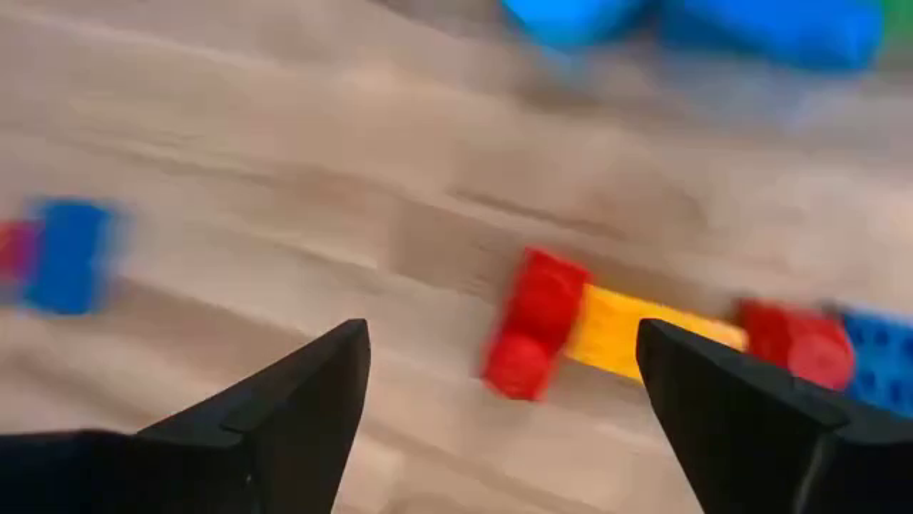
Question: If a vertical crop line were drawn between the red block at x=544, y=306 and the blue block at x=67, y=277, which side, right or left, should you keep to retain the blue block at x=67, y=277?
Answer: left

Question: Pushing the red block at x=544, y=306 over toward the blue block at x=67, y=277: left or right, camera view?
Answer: left

